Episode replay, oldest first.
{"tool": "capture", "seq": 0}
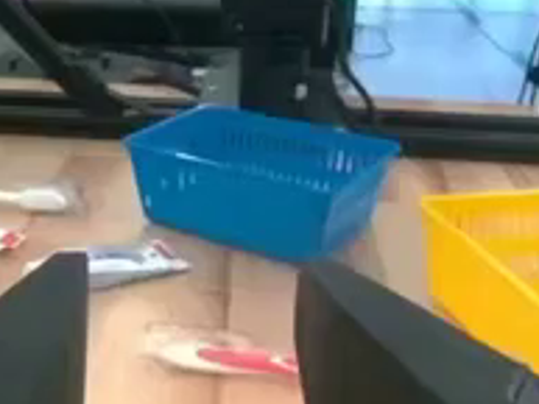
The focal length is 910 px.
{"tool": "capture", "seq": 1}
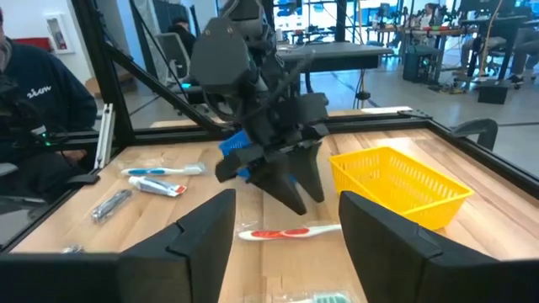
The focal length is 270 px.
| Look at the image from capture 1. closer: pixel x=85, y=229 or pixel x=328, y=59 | pixel x=85, y=229 |
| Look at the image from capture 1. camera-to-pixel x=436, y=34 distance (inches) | 151 |
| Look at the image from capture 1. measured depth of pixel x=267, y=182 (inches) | 13 |
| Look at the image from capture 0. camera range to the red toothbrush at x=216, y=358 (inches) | 18 |
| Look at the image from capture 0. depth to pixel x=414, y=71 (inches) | 135 |
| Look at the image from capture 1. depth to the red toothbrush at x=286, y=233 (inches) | 14 |
